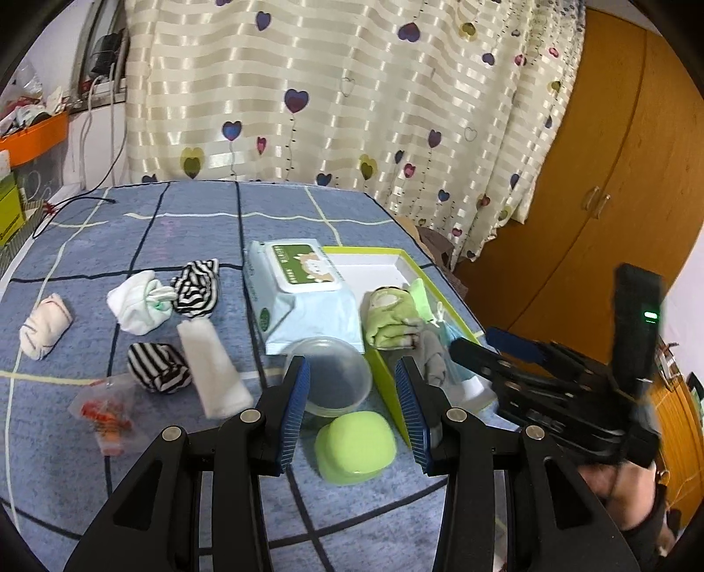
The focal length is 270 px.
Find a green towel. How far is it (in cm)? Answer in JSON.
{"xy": [392, 326], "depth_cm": 29.2}
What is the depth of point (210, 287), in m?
0.254
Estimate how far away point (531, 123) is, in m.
0.648
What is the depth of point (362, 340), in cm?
27.2
